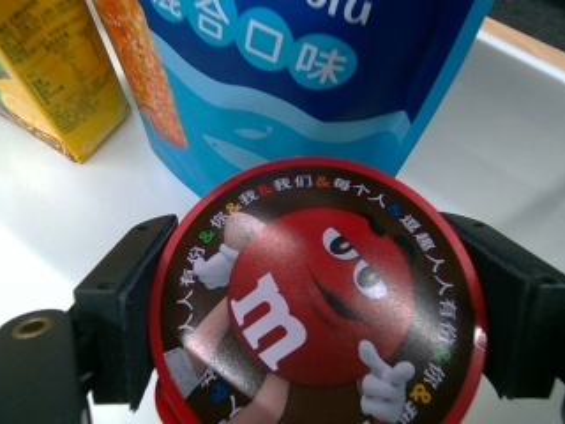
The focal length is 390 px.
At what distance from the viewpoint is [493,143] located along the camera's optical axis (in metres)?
0.153

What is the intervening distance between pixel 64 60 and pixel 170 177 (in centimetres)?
6.7

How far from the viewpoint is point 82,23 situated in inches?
5.78

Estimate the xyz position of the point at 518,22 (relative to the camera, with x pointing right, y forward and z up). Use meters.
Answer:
(0.843, 1.385, 0.679)

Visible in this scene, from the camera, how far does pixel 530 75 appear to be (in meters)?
0.130

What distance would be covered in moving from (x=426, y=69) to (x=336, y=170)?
0.036 metres

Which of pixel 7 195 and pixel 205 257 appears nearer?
pixel 205 257

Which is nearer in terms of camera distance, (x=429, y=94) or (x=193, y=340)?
(x=193, y=340)

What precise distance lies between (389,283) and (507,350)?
0.024 m

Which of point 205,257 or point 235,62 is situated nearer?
point 205,257

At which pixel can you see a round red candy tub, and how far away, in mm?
[315, 292], 75 mm

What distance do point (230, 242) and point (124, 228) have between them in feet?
0.385

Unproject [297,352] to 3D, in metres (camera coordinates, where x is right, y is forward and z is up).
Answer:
(0.003, 0.071, -0.026)

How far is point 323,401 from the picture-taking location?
2.66 inches

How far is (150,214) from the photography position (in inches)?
7.17

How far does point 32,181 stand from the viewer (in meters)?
0.185

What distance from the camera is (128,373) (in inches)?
2.65

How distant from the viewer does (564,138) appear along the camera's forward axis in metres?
0.136
